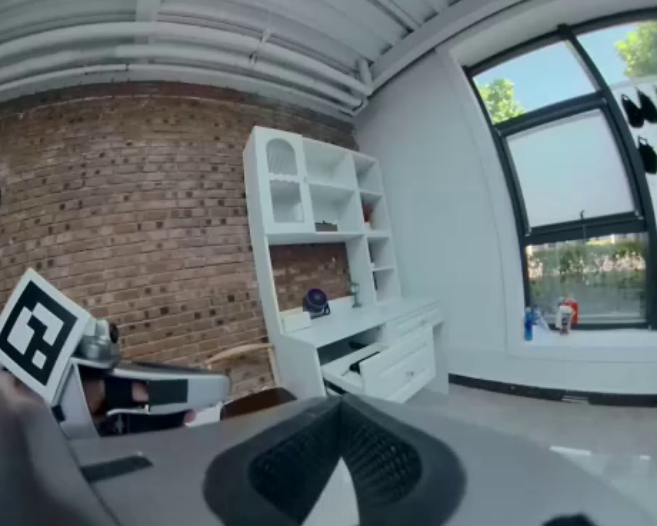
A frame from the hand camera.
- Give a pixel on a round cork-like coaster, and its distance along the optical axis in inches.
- I can't spot any round cork-like coaster.
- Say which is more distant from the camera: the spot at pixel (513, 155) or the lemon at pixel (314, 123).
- I'd need a view that shows the lemon, and this one doesn't.
